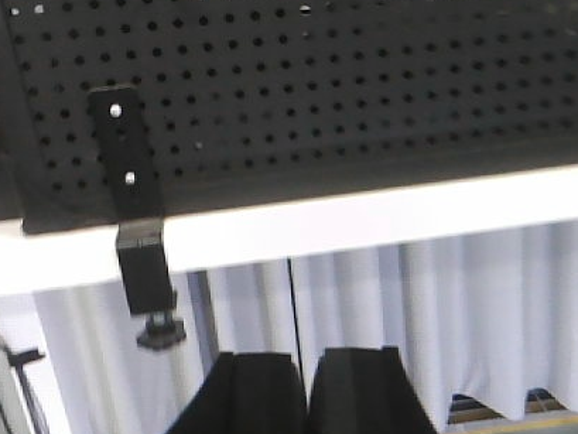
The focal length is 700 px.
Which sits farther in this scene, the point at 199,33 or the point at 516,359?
the point at 516,359

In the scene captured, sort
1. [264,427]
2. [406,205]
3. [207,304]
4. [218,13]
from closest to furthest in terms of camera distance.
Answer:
[264,427] < [218,13] < [406,205] < [207,304]

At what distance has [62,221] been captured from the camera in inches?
19.08

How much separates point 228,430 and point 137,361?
1334 millimetres

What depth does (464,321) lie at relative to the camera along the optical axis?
4.621 feet

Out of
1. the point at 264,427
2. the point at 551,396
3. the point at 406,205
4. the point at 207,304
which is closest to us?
the point at 264,427

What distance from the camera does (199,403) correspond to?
0.326 ft

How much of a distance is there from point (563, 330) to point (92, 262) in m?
1.172

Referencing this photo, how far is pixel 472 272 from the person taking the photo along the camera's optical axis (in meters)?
1.359

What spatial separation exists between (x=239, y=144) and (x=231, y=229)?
0.192 feet

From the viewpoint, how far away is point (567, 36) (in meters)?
0.465

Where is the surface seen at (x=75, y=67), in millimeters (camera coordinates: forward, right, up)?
(446, -134, 94)

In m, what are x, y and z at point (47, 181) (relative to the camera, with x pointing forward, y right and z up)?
(0.474, -0.161, 0.023)

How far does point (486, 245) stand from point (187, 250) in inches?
37.48

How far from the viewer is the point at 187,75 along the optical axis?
46.1 centimetres

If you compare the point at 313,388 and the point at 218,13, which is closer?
the point at 313,388

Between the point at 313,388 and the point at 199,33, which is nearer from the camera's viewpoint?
the point at 313,388

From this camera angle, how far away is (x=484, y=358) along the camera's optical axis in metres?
1.430

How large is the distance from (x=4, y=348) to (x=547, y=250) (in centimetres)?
100.0

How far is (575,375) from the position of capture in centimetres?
142.7

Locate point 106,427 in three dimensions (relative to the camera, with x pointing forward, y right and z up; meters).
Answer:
(1.445, -0.371, -0.430)

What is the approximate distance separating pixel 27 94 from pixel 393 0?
0.239 meters

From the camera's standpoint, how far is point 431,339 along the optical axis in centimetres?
135.6
